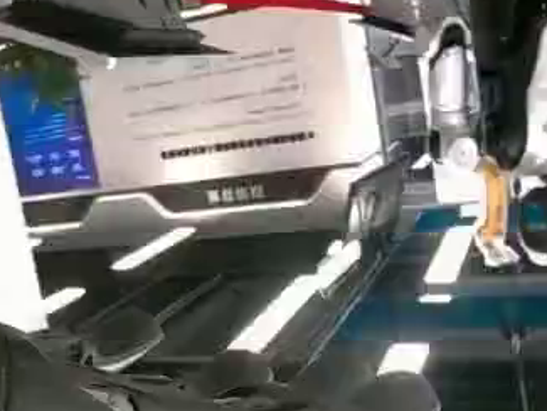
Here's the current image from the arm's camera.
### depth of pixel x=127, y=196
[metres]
8.474 metres

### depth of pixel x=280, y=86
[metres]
7.608 metres

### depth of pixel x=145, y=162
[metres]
8.298 metres

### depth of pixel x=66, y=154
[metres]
8.579 metres

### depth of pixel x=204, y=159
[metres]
8.068 metres

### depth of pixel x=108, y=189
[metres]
8.528 metres

